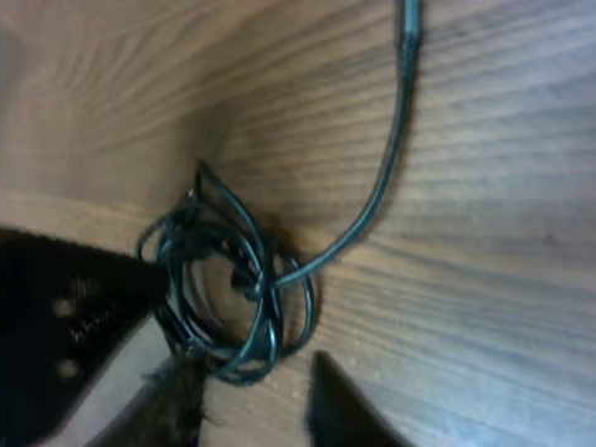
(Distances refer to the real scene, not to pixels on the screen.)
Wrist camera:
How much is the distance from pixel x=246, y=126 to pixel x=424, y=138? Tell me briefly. About 96 millimetres apart.
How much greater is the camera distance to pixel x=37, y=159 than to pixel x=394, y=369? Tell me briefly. About 182 millimetres.
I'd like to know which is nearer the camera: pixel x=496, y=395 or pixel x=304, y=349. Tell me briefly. Looks like pixel x=496, y=395.
